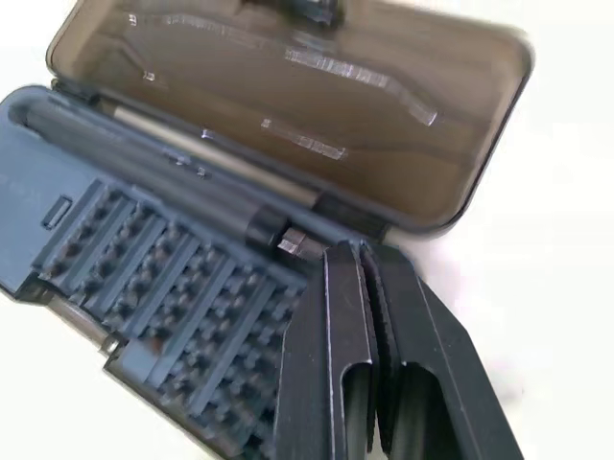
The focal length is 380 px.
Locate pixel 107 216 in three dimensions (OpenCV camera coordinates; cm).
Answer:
(-7.3, -0.5, 14.1)

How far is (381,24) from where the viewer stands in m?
0.160

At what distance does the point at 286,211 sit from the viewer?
5.03 inches

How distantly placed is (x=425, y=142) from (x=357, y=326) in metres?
0.100

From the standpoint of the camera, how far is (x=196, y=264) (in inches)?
5.10

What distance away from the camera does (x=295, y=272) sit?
0.122 meters

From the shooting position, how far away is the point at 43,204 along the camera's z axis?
14.8 centimetres

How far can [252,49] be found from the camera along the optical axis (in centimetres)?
16.7

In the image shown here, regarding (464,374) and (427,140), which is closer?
(464,374)

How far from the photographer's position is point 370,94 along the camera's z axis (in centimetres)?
15.1

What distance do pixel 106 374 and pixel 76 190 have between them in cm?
7.1

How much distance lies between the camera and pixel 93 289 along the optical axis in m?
0.132

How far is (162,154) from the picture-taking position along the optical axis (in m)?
0.147

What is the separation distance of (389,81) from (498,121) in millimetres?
44

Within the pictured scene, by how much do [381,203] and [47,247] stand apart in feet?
0.411

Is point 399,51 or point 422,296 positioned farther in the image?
point 399,51

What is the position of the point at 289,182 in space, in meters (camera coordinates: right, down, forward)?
(-0.005, -0.019, 0.149)

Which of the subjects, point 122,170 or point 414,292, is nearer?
point 414,292

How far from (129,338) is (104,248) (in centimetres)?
3.5

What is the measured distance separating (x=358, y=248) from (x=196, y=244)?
2.36 inches

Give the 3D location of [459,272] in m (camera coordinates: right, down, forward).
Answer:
(0.052, 0.014, 0.126)
